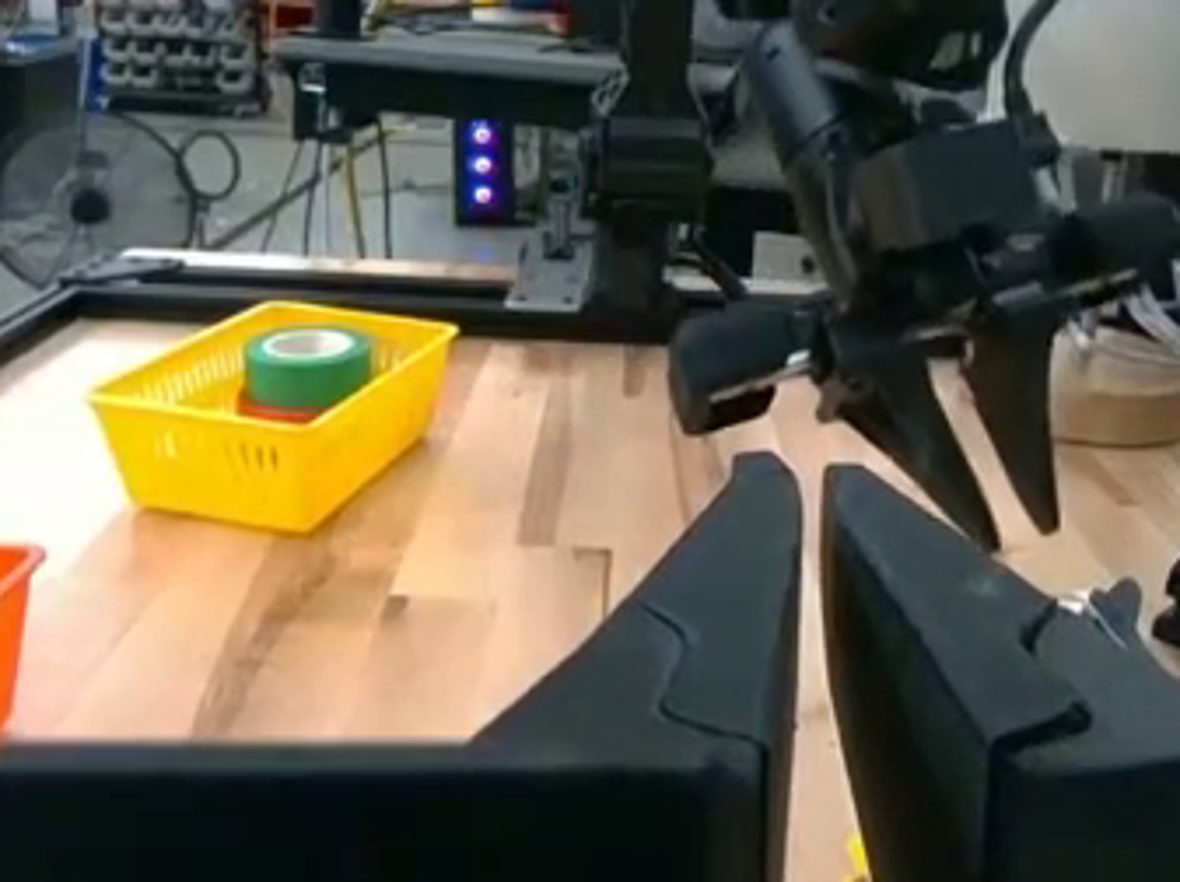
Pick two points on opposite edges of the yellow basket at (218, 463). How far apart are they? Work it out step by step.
Physical size ≈ 14.3 cm
Opposite edges: (96, 389), (422, 436)
Size in pixels = √((422 - 96)² + (436 - 389)²) = 329 px
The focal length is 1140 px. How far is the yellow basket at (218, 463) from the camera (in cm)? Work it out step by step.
Depth = focal length × physical size / size in pixels = 1140 × 14.3 / 329 = 49.6 cm
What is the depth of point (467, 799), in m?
0.035
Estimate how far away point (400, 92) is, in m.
1.017
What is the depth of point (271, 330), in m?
0.582
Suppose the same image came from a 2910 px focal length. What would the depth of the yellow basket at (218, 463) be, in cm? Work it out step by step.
Depth = focal length × physical size / size in pixels = 2910 × 14.3 / 329 = 126.5 cm
